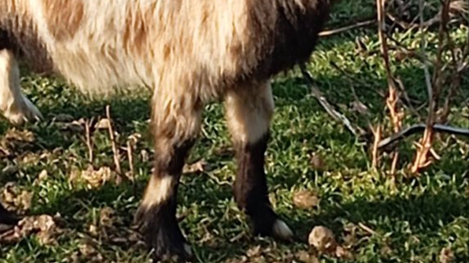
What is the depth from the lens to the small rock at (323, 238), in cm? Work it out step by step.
Edge pixels: (307, 238), (335, 238)
Physical span across the view: about 10.1 cm
Span in the image = 335 - 307 = 28 px
Focal length: about 1200 px
Depth = focal length * physical span / span in the image = 1200 * 10.1 / 28 = 432.9 cm
